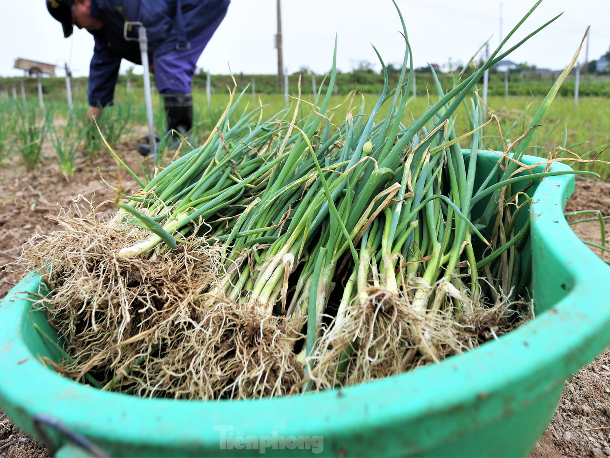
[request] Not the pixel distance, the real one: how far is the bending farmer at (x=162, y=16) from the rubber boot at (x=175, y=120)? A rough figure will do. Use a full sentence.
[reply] Between the bending farmer at (x=162, y=16) and the rubber boot at (x=175, y=120), the distance is 0.4 m.
